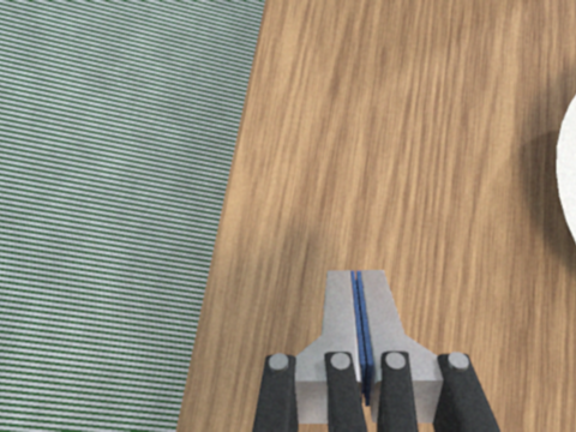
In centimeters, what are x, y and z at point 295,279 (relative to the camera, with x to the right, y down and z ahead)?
(0.4, 2.9, 17.4)

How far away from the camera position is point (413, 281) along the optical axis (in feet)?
0.589

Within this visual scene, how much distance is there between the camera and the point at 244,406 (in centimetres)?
16.3

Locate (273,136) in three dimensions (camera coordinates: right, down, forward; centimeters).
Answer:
(-0.7, -3.8, 18.3)

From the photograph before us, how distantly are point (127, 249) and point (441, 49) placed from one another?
28.47 inches

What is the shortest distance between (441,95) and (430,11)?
49mm

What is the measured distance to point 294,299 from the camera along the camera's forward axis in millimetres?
172

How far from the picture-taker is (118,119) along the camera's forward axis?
32.40 inches

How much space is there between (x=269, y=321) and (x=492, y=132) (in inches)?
5.95

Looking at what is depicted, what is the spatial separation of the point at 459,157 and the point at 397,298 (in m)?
0.080

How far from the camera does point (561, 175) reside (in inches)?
6.77

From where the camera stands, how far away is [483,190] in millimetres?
191

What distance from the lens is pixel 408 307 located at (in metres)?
0.177

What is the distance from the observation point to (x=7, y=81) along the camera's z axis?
0.811 meters

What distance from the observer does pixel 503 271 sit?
0.608 ft

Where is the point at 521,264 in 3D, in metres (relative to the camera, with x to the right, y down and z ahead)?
(0.119, 0.025, 0.187)

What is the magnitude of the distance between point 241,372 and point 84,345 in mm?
709
